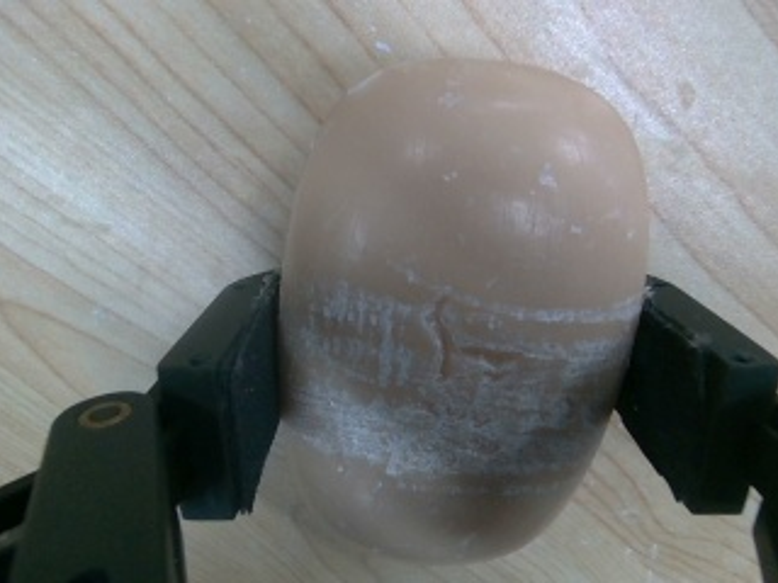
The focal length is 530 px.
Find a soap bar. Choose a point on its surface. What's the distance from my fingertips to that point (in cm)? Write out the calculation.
Where the fingertips would meet: pixel (456, 321), depth ≈ 11.2 cm
Soap bar: pixel (463, 285), depth ≈ 6.8 cm
Ahead = object depth − fingertip depth = 6.8 − 11.2 = -4.4 cm
Right of the fingertips ≈ -0.3 cm
Down from the fingertips ≈ -0.7 cm
Distance = √(ahead² + right² + down²) = √((-4.4)² + (-0.3)² + (-0.7)²) = 4.5 cm
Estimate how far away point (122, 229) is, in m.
0.098
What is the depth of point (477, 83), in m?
0.067
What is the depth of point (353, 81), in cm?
8.9
